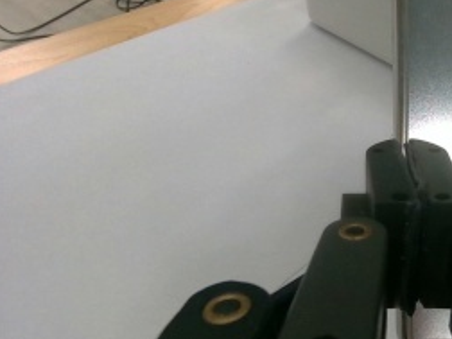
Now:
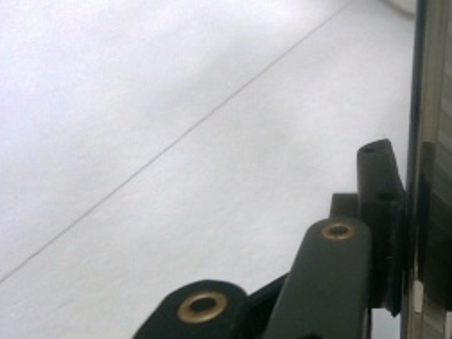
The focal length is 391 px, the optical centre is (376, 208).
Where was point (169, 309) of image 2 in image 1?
on the gripper
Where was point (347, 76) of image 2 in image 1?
out of view
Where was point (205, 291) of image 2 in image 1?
on the gripper
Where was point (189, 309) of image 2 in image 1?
on the gripper
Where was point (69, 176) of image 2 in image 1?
hidden
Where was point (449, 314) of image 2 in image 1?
on the gripper
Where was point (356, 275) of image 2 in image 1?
on the gripper
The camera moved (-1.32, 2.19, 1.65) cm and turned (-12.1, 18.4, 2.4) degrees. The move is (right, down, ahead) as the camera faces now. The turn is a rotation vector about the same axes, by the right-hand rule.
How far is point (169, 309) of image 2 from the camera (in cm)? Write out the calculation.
Match in image 1: it moves with the camera, so can't triangulate
Depth ≈ 6.2 cm
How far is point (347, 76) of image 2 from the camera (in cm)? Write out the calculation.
Match in image 1: out of view, so can't triangulate
Depth ≈ 24.5 cm
